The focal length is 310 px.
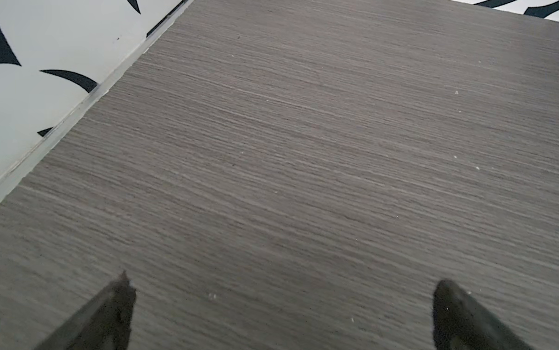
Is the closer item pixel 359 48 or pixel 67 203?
pixel 67 203

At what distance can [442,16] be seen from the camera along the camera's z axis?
32.5 cm

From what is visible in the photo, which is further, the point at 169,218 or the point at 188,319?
the point at 169,218

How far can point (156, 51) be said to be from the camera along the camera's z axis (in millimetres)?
273

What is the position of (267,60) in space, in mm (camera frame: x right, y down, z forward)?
(-11, -101, 276)

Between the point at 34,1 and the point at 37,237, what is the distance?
0.583 ft

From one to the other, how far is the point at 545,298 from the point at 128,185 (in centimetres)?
24.5

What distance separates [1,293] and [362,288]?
18.5 centimetres

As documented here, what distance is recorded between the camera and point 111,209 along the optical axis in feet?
0.633

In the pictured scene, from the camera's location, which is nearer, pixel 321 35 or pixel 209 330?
pixel 209 330

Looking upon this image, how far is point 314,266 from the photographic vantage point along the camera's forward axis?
0.180m

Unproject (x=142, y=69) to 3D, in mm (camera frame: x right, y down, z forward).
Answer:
(-119, -87, 259)

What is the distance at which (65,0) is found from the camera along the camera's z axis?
9.95 inches

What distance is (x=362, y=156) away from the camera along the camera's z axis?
0.221 m

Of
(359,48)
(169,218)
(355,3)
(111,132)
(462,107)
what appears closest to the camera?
(169,218)

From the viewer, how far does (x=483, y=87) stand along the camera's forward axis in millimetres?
266

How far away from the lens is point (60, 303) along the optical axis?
0.166m

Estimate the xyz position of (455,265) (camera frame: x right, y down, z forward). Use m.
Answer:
(0.098, 0.045, 0.184)

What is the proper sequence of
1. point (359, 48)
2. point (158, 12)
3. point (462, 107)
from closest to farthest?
point (462, 107) < point (359, 48) < point (158, 12)

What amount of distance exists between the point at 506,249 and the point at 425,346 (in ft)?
0.251

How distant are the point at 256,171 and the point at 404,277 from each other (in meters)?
0.104

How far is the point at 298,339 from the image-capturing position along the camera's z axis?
0.533ft

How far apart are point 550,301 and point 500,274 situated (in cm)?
2.4
